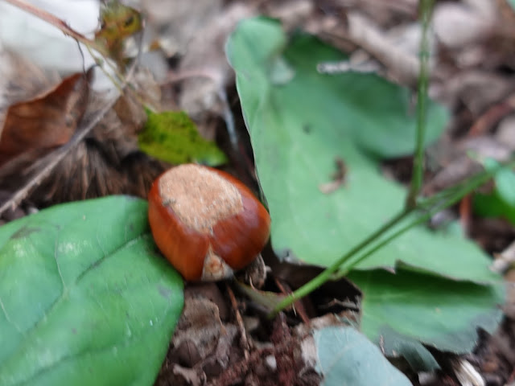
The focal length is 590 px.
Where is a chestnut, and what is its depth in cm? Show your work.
Location: (206, 222)
Endpoints: (153, 183), (254, 257)
Apparent size = √((254 - 153)² + (257 - 183)²) = 125 px
Actual size ≈ 2.6 cm
Depth = focal length · actual size / apparent size = 590 · 2.6 / 125 = 12.3 cm
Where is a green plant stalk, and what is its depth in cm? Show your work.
Location: (430, 213)
Endpoints: (338, 274), (513, 160)
Apparent size = √((513 - 338)² + (274 - 160)²) = 209 px
Actual size ≈ 4.3 cm
Depth = focal length · actual size / apparent size = 590 · 4.3 / 209 = 12.1 cm
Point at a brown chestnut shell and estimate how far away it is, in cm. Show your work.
Location: (217, 242)
Endpoints: (153, 232), (269, 232)
Apparent size = 269 - 153 = 116 px
Actual size ≈ 2.4 cm
Depth = focal length · actual size / apparent size = 590 · 2.4 / 116 = 12.2 cm
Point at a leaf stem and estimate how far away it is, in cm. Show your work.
Location: (338, 264)
Endpoints: (270, 316), (410, 210)
Apparent size = √((410 - 270)² + (316 - 210)²) = 176 px
Actual size ≈ 3.6 cm
Depth = focal length · actual size / apparent size = 590 · 3.6 / 176 = 12.1 cm
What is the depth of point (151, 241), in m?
0.129
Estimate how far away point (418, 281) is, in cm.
13.7
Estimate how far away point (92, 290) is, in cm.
11.4
